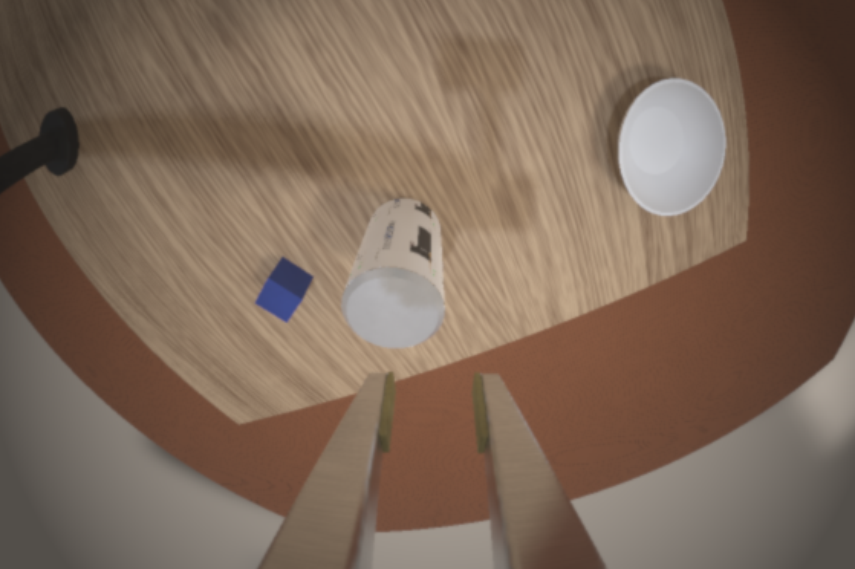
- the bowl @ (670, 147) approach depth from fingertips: 19.3 centimetres
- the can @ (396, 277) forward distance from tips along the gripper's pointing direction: 7.8 centimetres
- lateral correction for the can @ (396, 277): 2.2 centimetres to the left
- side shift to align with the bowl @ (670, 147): 22.5 centimetres to the right
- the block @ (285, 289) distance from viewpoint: 29.3 centimetres
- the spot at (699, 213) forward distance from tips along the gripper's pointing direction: 20.3 centimetres
